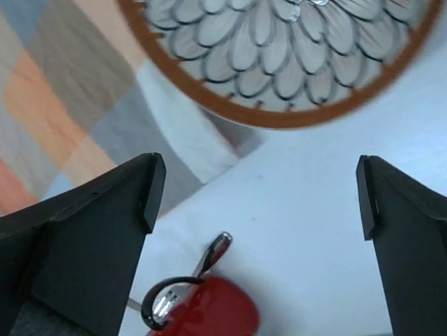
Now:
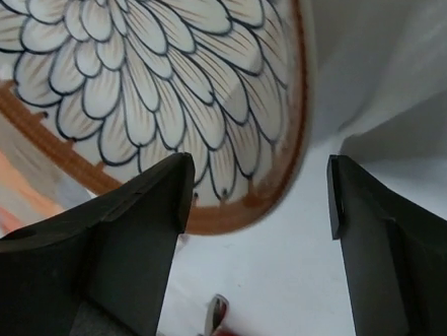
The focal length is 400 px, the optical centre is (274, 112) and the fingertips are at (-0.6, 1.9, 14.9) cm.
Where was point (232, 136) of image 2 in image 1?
[334, 64]
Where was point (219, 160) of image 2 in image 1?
[316, 80]
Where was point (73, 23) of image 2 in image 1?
out of view
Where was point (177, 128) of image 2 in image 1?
[280, 59]
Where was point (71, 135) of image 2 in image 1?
[179, 55]
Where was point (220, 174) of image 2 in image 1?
[316, 87]
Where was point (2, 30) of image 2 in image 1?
out of view
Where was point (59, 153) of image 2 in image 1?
[165, 66]
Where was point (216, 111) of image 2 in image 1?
[323, 47]
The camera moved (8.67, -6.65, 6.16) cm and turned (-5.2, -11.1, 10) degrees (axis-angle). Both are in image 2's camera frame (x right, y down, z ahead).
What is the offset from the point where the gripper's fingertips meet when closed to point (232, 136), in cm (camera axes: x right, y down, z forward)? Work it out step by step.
Match in image 1: (334, 64)
Lens distortion: small
With the camera's turn undone = (334, 64) rotated by (5.2, 11.1, -10) degrees = (405, 6)
Disparity in x = 405 - 232 = 173 px
Pixels from centre = 405 - 274 = 131 px
Depth = (focal length * move right - pixels from centre * move ahead) / disparity = (400 * 8.67 - 131 * 6.16) / 173 = (3468 - 806.96) / 173 = 2661.04 / 173 = 15.4 cm
Right of the camera = (x - centre x) * depth / focal length = (232 - 274) * 15.4 / 400 = -1.6 cm
Down from the camera = (y - centre y) * depth / focal length = (136 - 112) * 15.4 / 400 = 0.9 cm
From the fingertips = (right, down, depth) - fingertips = (-1.6, 0.9, 15.4) - (-0.6, 1.9, 14.9) = (-1.0, -1.0, 0.5) cm
Between the fingers? maybe
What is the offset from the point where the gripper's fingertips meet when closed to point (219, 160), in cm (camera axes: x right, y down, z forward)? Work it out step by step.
Match in image 1: (316, 80)
Lens distortion: small
With the camera's turn undone = (316, 80) rotated by (5.2, 11.1, -10) degrees = (388, 27)
Disparity in x = 388 - 219 = 169 px
Pixels from centre = 388 - 274 = 114 px
Depth = (focal length * move right - pixels from centre * move ahead) / disparity = (400 * 8.67 - 114 * 6.16) / 169 = (3468 - 702.24) / 169 = 2765.76 / 169 = 16.4 cm
Right of the camera = (x - centre x) * depth / focal length = (219 - 274) * 16.4 / 400 = -2.3 cm
Down from the camera = (y - centre y) * depth / focal length = (160 - 112) * 16.4 / 400 = 2.0 cm
From the fingertips = (right, down, depth) - fingertips = (-2.3, 2.0, 16.4) - (-0.6, 1.9, 14.9) = (-1.7, 0.1, 1.5) cm
Between the fingers? maybe
